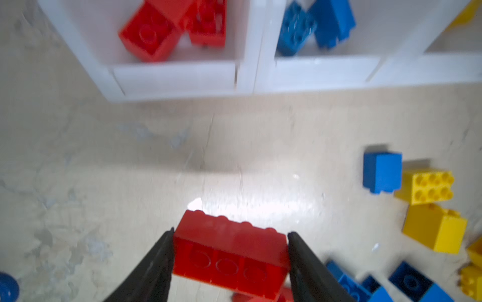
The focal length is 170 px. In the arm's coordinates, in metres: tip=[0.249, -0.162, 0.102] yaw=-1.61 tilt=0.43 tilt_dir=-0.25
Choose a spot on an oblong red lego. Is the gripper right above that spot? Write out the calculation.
Oblong red lego: at (229, 251)
Going straight down, the gripper lands at: (232, 244)
Error right in the picture ≈ -0.002 m
Error up in the picture ≈ 0.001 m
Picture right, in the arm's axes = (cos(yaw), sin(yaw)) = (cos(-1.61), sin(-1.61)) = (-0.039, -0.999)
Picture up, in the arm's axes = (-sin(yaw), cos(yaw)) = (0.999, -0.039)
Move = error right × picture right + error up × picture up = -0.002 × (-0.039, -0.999) + 0.001 × (0.999, -0.039) = (0.001, 0.002) m
Target = tip + move = (0.249, -0.162) + (0.001, 0.002) = (0.250, -0.160) m
Length of the move = √(0.001² + 0.002²) = 0.002 m
Lined up (within 0.02 m)? 0.002 < 0.02, so yes
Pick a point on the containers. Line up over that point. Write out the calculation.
Containers: at (250, 75)
Going straight down, the gripper lands at: (232, 244)
Error right in the picture ≈ 0.019 m
Error up in the picture ≈ 0.101 m
Picture right, in the arm's axes = (cos(yaw), sin(yaw)) = (cos(-1.61), sin(-1.61)) = (-0.039, -0.999)
Picture up, in the arm's axes = (-sin(yaw), cos(yaw)) = (0.999, -0.039)
Move = error right × picture right + error up × picture up = 0.019 × (-0.039, -0.999) + 0.101 × (0.999, -0.039) = (0.100, -0.023) m
Target = tip + move = (0.249, -0.162) + (0.100, -0.023) = (0.349, -0.185) m
Length of the move = √(0.100² + (-0.023)²) = 0.103 m
Already lined up (within 0.02 m)? 0.103 ≥ 0.02, so no
